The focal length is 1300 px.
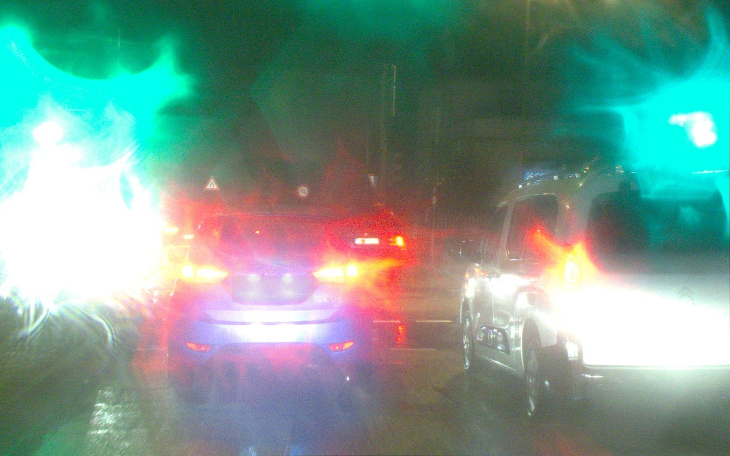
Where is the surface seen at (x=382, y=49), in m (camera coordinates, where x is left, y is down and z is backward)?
(-0.88, -7.59, -57.39)

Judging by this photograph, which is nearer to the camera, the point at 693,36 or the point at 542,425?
the point at 542,425

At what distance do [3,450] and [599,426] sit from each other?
373 centimetres

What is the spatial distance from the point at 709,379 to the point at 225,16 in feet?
172

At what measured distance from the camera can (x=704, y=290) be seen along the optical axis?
27.4 ft

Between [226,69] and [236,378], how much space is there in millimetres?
46850

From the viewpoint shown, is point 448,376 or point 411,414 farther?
point 448,376

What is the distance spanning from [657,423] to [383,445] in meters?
2.66

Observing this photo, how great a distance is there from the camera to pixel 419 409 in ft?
33.4

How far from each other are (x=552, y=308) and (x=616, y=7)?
29.5 ft

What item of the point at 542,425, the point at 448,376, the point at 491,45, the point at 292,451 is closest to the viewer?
the point at 542,425

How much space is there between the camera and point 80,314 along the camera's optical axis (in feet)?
60.6

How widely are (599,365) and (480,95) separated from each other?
54.7 m

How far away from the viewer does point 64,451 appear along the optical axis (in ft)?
27.1

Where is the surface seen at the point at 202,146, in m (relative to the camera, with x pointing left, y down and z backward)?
(8.43, -4.05, -68.74)

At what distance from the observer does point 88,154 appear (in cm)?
1876

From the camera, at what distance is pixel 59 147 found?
1589 centimetres

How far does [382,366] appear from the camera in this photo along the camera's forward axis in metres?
10.3

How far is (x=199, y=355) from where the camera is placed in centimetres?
1017

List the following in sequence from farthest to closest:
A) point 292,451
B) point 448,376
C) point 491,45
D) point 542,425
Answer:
point 491,45 > point 448,376 > point 292,451 > point 542,425

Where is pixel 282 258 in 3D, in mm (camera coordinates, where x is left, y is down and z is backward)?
(627, 274, -10213)

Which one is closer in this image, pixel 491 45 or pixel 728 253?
pixel 728 253

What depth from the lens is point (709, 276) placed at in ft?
27.4
